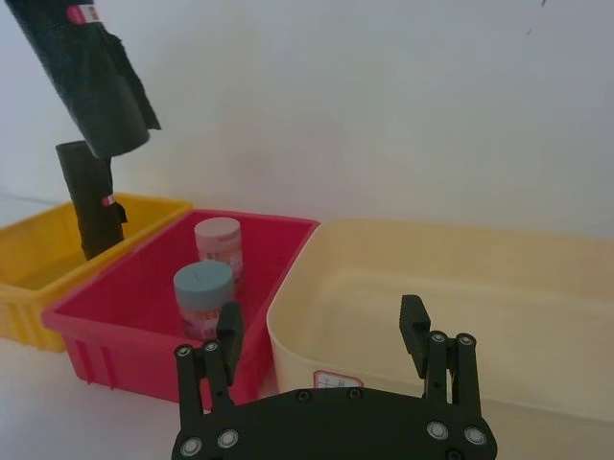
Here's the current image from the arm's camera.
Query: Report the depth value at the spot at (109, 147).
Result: approx. 0.268 m
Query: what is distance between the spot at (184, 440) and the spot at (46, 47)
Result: approx. 0.252 m
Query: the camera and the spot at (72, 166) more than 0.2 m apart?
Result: yes
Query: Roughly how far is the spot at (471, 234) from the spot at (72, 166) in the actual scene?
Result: approx. 0.457 m
